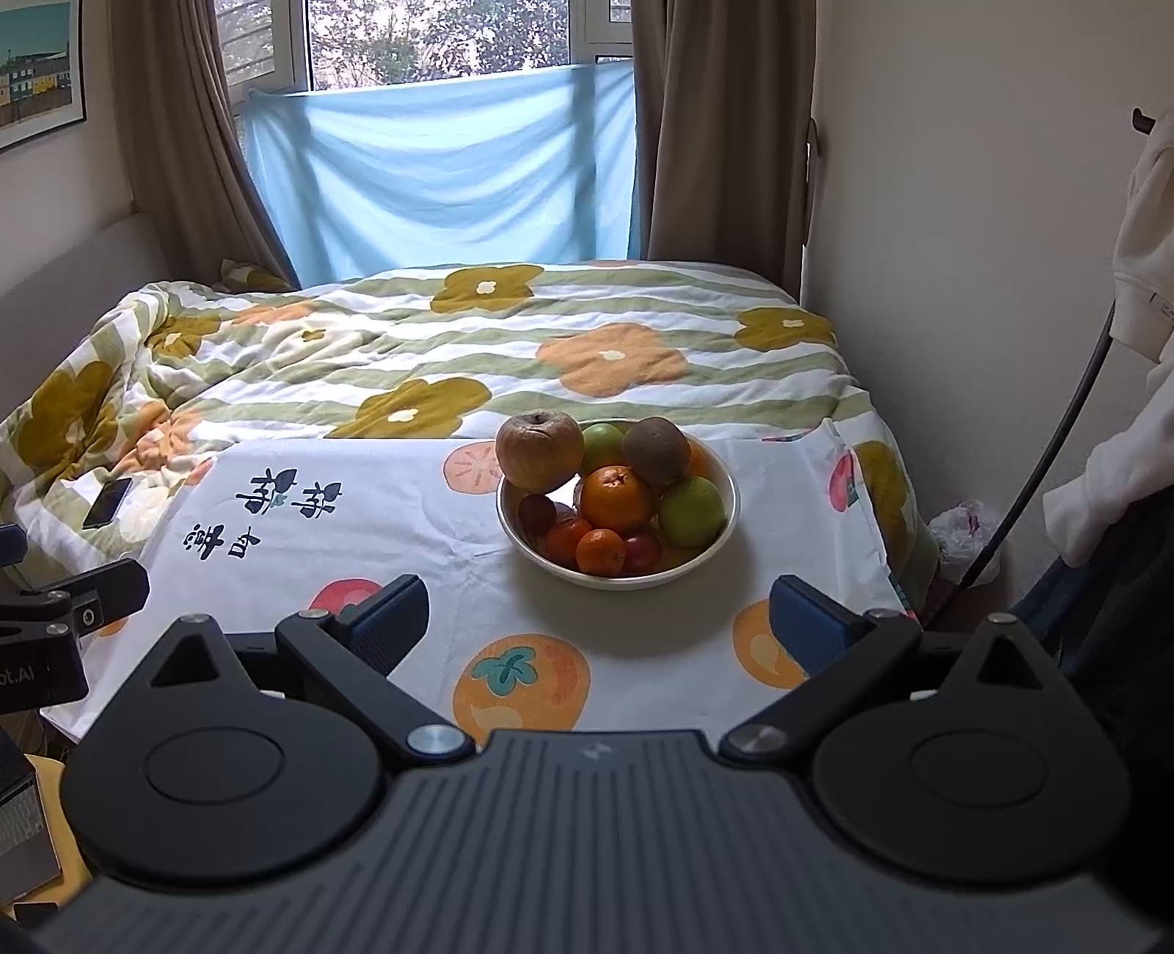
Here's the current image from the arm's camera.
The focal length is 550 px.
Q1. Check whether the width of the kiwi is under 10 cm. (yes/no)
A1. Yes.

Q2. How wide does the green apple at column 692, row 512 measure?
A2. 5.2 cm.

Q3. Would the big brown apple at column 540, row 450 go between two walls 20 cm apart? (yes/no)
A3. Yes.

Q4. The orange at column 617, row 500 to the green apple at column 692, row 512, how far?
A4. 5.7 cm.

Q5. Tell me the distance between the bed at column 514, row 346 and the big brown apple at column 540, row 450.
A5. 71.2 cm.

